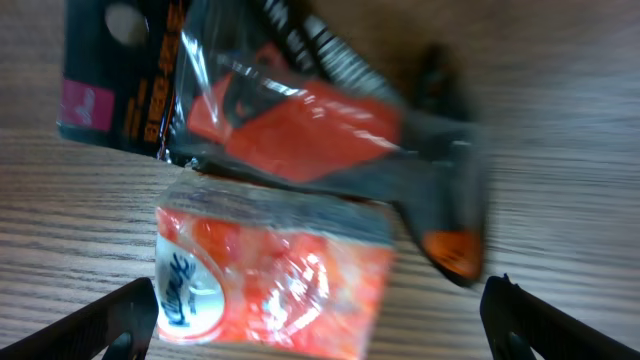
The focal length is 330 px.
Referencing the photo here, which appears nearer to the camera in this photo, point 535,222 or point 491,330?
point 491,330

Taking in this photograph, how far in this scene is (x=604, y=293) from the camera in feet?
0.445

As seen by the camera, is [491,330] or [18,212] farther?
[18,212]

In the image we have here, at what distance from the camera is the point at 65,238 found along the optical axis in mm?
128

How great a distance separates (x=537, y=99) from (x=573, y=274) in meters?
0.077

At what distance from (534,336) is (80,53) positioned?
13.6cm

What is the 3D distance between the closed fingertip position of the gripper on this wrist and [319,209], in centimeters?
2.5

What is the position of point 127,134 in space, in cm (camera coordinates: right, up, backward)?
(-5.9, 1.4, -9.8)

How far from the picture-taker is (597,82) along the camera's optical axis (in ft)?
0.343

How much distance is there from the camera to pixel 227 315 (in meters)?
0.098

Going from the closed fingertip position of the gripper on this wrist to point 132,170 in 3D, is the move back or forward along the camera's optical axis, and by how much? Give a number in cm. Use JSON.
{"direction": "forward", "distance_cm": 2.2}

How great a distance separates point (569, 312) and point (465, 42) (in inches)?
4.92

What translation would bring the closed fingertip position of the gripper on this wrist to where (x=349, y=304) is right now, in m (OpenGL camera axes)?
(0.010, -0.004, -0.003)

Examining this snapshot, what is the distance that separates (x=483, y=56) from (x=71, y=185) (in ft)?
0.496

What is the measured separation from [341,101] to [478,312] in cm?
11.7

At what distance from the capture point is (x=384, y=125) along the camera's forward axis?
0.258 ft

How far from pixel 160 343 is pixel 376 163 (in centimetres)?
13.5

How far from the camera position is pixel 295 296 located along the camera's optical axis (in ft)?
0.316

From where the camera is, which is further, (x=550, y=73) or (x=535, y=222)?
(x=535, y=222)

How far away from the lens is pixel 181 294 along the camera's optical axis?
0.095m

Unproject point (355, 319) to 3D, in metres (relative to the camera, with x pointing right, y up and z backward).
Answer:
(0.011, -0.043, -0.100)

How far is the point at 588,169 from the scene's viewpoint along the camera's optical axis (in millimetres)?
116

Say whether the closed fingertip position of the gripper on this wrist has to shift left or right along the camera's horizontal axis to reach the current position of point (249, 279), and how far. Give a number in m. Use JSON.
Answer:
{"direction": "left", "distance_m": 0.020}

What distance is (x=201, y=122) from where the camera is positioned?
0.094 m

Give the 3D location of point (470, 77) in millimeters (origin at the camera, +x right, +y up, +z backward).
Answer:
(48, 33, -104)
